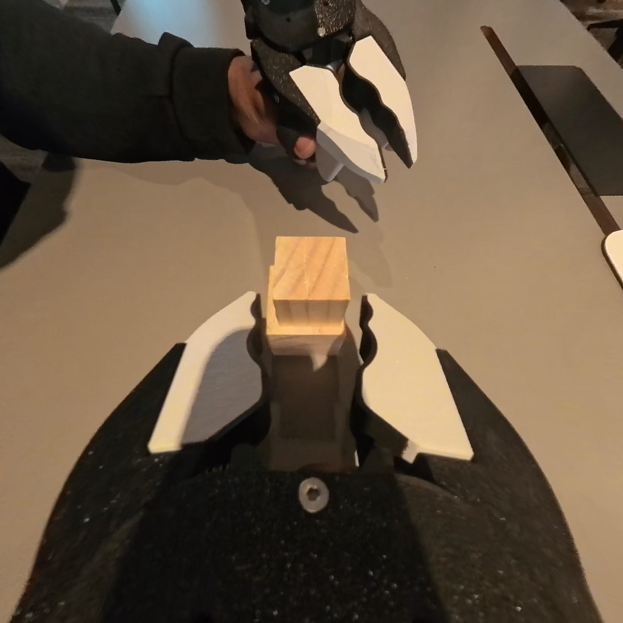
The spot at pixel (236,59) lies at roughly 22.6 cm from the camera.
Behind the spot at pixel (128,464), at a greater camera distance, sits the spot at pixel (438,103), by 28.8 cm.
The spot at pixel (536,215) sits 27.1 cm from the camera.
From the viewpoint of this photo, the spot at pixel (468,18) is 44.0 cm away.
